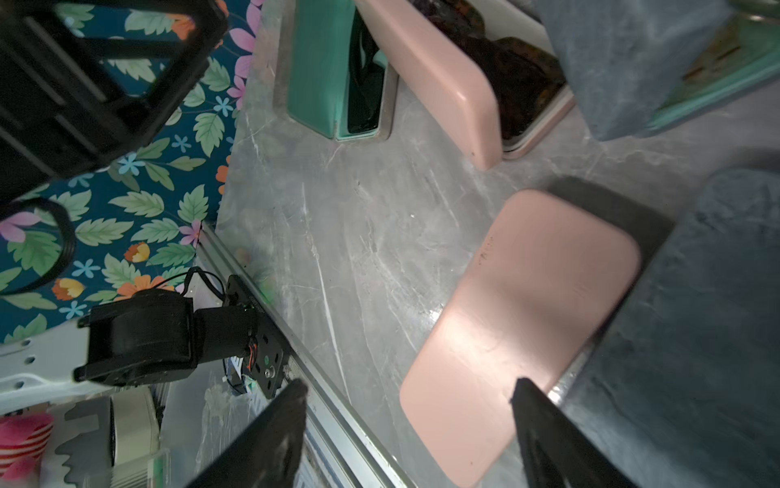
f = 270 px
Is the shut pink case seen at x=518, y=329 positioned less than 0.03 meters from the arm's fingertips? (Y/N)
N.
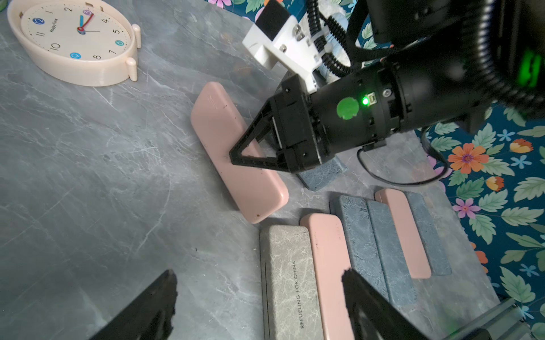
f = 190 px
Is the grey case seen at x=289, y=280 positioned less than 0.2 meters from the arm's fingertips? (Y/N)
Y.
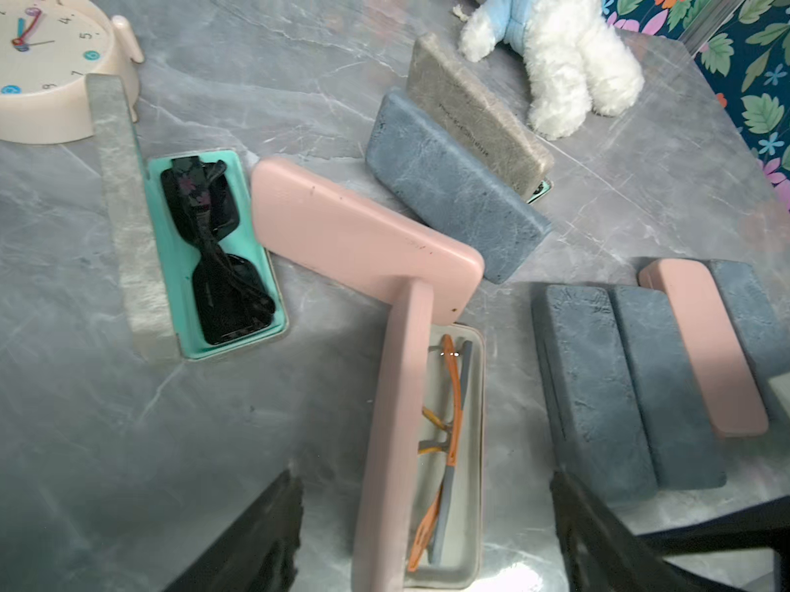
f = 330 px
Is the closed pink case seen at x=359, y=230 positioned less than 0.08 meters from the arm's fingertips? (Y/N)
N.
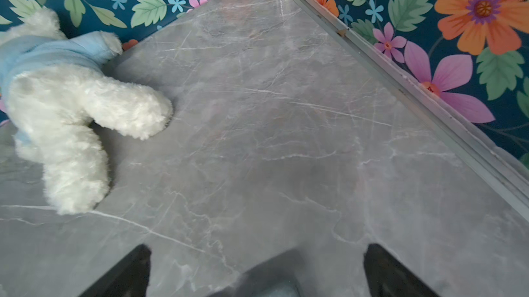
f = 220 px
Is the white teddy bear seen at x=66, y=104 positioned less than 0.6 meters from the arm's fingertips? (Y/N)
Y.
